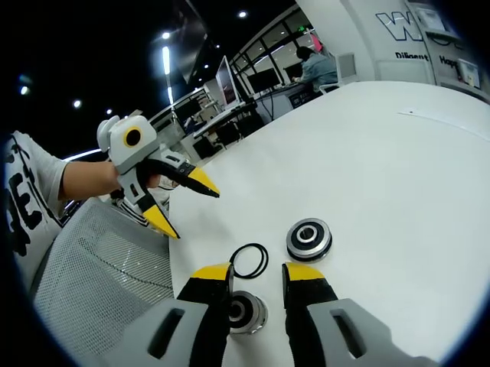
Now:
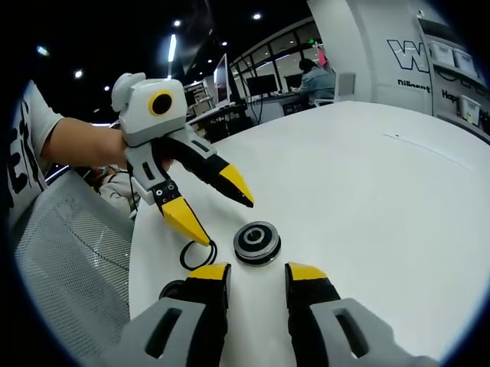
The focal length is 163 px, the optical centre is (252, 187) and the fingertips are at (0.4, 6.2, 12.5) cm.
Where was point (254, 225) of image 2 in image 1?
[305, 223]
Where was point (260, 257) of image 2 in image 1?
[314, 255]
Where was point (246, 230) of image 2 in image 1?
[298, 228]
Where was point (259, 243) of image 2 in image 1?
[313, 241]
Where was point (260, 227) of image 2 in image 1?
[312, 224]
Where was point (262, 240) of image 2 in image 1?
[316, 238]
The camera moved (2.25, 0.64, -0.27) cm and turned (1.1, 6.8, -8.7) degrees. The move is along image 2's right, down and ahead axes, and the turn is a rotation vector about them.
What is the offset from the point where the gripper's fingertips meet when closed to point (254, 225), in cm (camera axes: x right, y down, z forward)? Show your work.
In image 1: (305, 223)
Lens distortion: too large to triangulate
Depth by eye ~ 15.2 cm
Right of the camera = (x - centre x) * depth / focal length = (254 - 252) * 15.2 / 163 = 0.2 cm
Down from the camera = (y - centre y) * depth / focal length = (225 - 187) * 15.2 / 163 = 3.5 cm
Offset = (right, down, depth) - fingertips = (0.2, 3.5, 15.2) - (0.4, 6.2, 12.5) = (-0.2, -2.7, 2.7) cm
Would closing now pinch that exact spot? no
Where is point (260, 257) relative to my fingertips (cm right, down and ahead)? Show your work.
In image 1: (314, 255)
Lens distortion: too large to triangulate
Depth by eye ~ 12.8 cm
Right of the camera ~ 0.7 cm
Down from the camera ~ 5.9 cm
Offset = (right, down, depth) - fingertips = (0.7, 5.9, 12.8) - (0.4, 6.2, 12.5) = (0.3, -0.3, 0.3) cm
Would closing now pinch that exact spot? yes
